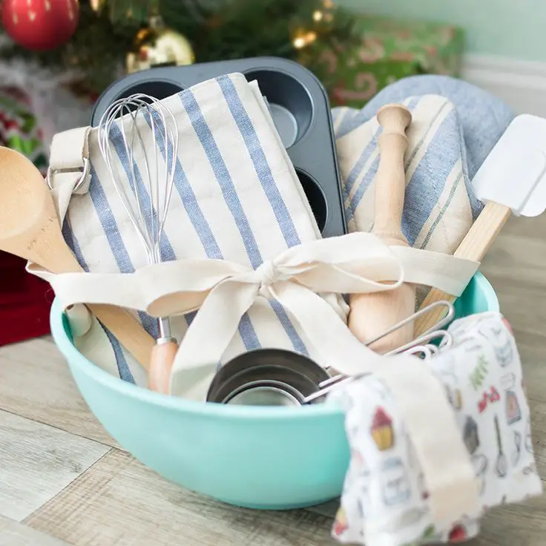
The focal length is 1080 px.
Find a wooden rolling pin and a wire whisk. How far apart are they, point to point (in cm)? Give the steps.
Wooden rolling pin: pixel (391, 234), depth ≈ 80.7 cm
Wire whisk: pixel (145, 191), depth ≈ 83.2 cm
Difference across the image ≈ 19.0 cm
Depth difference = 83.2 - 80.7 = 2.5 cm
Total distance = √(difference across the image² + depth difference²) = √(19.0² + 2.5²) = 19.2 cm
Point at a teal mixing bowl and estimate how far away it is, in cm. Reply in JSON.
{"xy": [229, 432], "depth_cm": 66.9}
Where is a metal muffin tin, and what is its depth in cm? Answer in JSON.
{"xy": [285, 110], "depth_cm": 95.8}
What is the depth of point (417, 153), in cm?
89.2
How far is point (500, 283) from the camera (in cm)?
108.2
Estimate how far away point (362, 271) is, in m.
0.776
